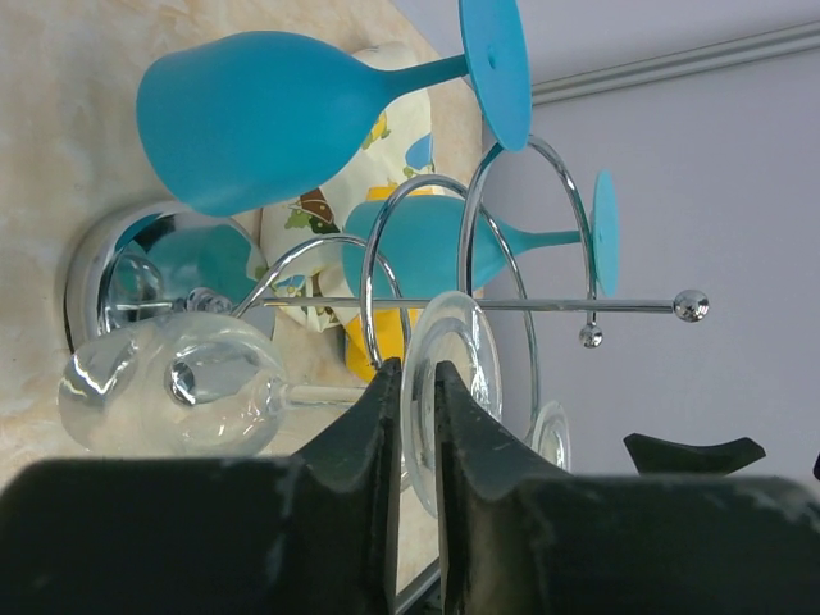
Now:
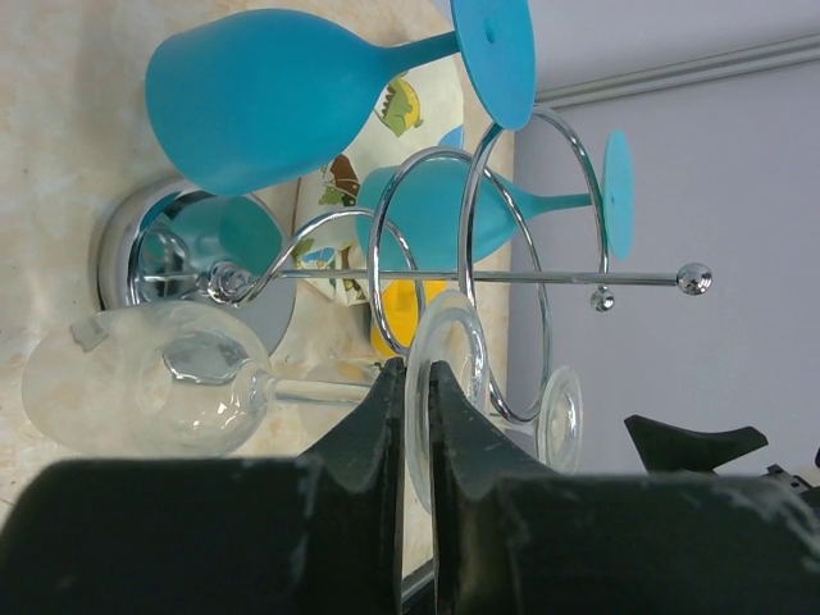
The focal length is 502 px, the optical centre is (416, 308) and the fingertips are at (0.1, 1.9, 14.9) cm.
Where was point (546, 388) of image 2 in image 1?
[537, 420]
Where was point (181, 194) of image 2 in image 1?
[161, 215]
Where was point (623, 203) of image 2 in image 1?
[610, 241]
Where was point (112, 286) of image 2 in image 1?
[81, 314]
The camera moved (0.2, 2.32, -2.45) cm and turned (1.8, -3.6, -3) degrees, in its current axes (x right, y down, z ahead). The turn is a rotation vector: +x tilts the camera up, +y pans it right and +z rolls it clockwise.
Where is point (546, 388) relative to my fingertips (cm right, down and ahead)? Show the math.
Match in image 1: (537, 420)
Lens distortion: small
With the camera's turn undone = (537, 420) rotated by (-1.8, 3.6, 3) degrees = (565, 446)
Disparity in y = 446 - 388 = 58 px
Pixels from centre = 446 - 308 = 138 px
Depth = (focal length × move down - pixels from centre × move ahead) / disparity = (502 × 2.32 - 138 × (-2.45)) / 58 = (1164.64 - (-338.1)) / 58 = 1502.74 / 58 = 25.9 cm
Right of the camera = (x - centre x) × depth / focal length = (546 - 416) × 25.9 / 502 = 6.7 cm
Down from the camera = (y - centre y) × depth / focal length = (388 - 308) × 25.9 / 502 = 4.1 cm
Offset = (right, down, depth) - fingertips = (6.7, 4.1, 25.9) - (0.1, 1.9, 14.9) = (6.6, 2.2, 11.0) cm
Between the fingers? no
